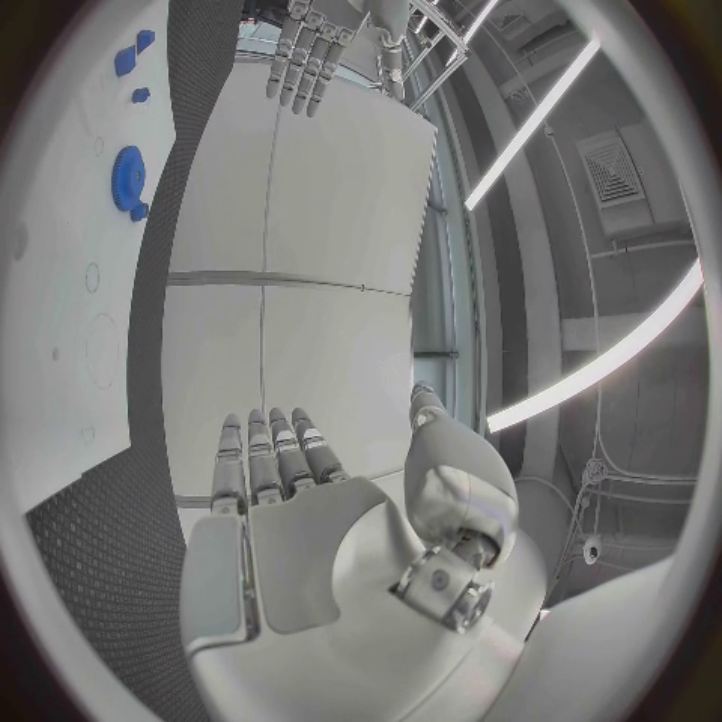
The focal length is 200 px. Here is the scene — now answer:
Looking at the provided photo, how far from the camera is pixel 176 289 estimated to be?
78.1cm

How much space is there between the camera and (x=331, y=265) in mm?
1079

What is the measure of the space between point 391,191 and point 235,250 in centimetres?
91.0

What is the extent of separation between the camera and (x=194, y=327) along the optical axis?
0.840 m

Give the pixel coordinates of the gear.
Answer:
[127,179]

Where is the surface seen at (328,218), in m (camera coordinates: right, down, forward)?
(-0.136, -0.607, 0.987)

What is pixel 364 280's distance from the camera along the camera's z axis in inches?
46.32

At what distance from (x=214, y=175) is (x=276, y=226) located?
39.5 centimetres

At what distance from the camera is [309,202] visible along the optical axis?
920 millimetres

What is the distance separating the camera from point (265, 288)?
971 mm

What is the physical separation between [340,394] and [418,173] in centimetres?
120.7

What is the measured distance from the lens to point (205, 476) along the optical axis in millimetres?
874

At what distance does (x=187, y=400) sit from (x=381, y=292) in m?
1.214

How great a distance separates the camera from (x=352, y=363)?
1.183m

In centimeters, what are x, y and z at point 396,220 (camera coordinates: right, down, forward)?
(25.8, -68.3, 111.6)
